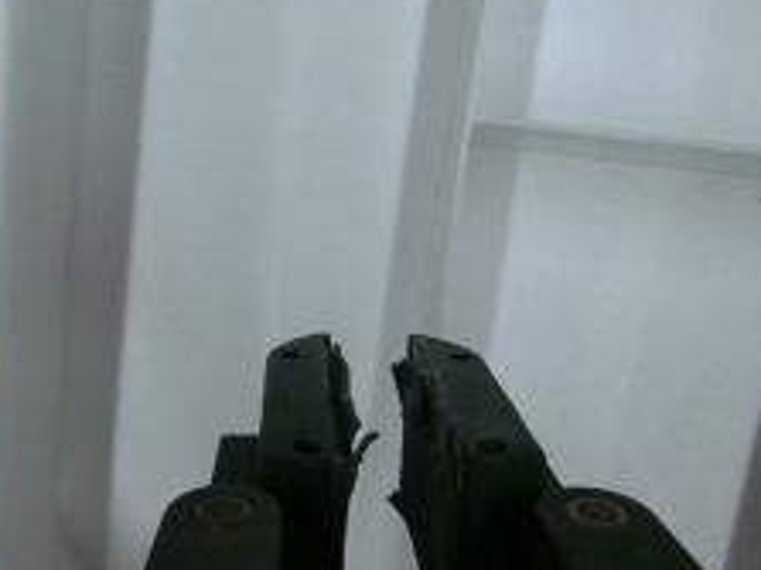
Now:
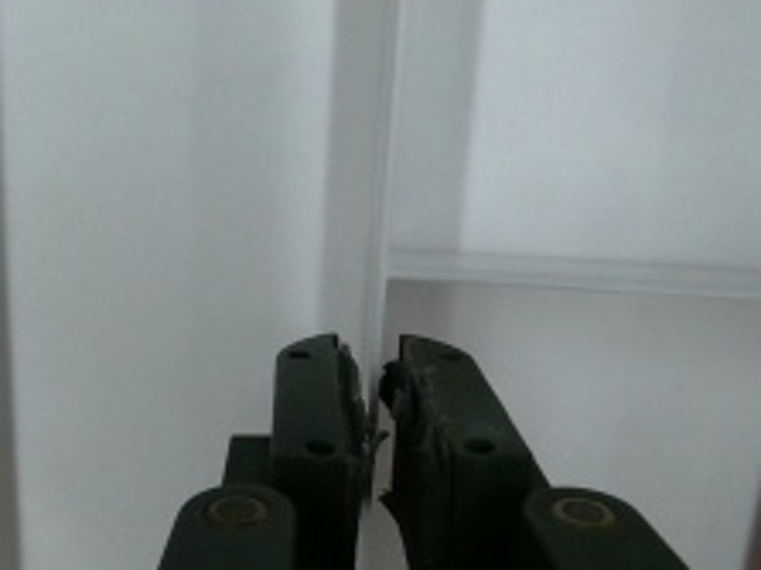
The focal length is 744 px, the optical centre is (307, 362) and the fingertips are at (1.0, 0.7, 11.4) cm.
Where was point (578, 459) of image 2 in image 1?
[615, 336]
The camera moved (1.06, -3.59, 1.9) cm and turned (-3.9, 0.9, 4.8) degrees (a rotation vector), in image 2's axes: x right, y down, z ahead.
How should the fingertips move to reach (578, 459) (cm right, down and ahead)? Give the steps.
In image 1: (615, 336)
Lens distortion: small
Without the rotation = (615, 336) rotated by (3.9, -0.9, -4.8) degrees = (598, 260)
Parallax in y = 260 − 459 = -199 px
Pixels from centre = 260 − 362 = -102 px
Depth = (focal length × move down − pixels from centre × move ahead) ÷ parallax = (744 × (-3.59) − (-102) × 1.9) ÷ (-199) = (-2670.96 − (-193.8)) ÷ (-199) = -2477.16 ÷ (-199) = 12.4 cm
Right of the camera = (x − centre x) × depth ÷ focal length = (578 − 307) × 12.4 ÷ 744 = 4.5 cm
Down from the camera = (y − centre y) × depth ÷ focal length = (459 − 362) × 12.4 ÷ 744 = 1.6 cm
Offset = (right, down, depth) − fingertips = (4.5, 1.6, 12.4) − (1.0, 0.7, 11.4) = (3.5, 0.9, 1.0) cm
Between the fingers? maybe
